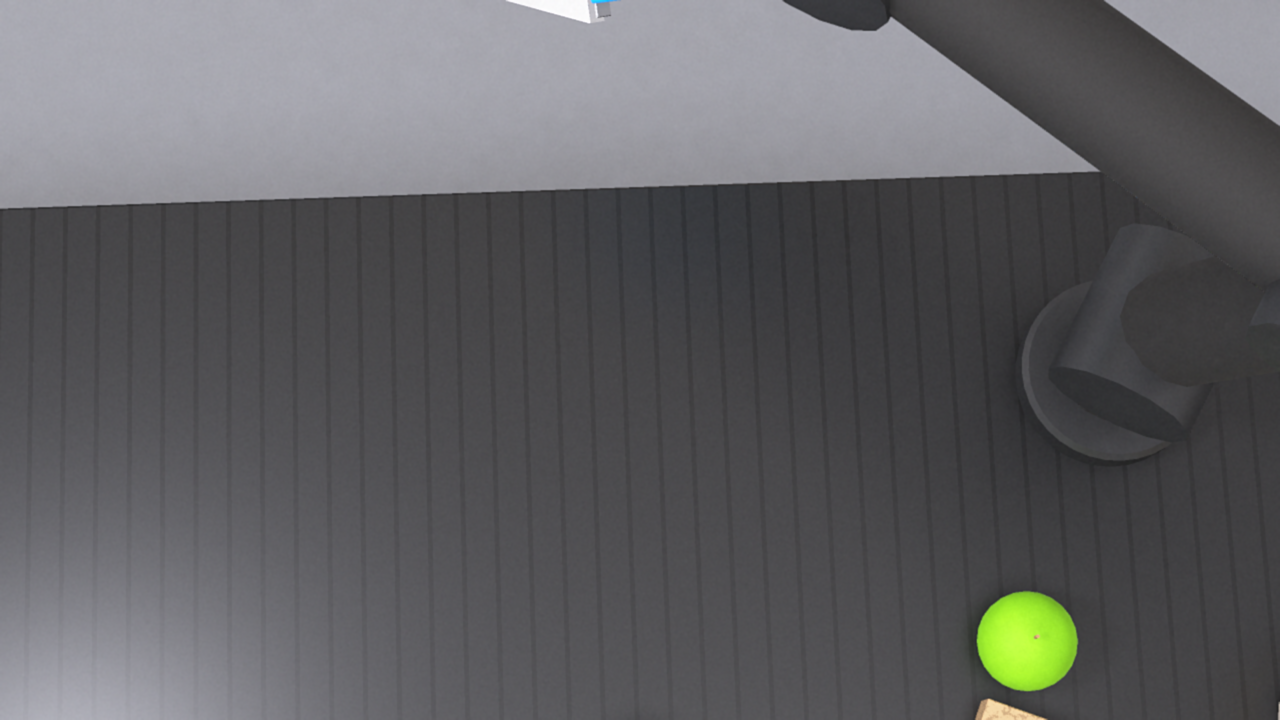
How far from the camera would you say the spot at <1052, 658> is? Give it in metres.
Roughly 1.54 m.
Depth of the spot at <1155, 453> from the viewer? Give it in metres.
Depth: 1.61 m.
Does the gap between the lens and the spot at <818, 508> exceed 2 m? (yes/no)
no
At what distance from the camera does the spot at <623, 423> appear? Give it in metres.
I'd estimate 1.63 m.
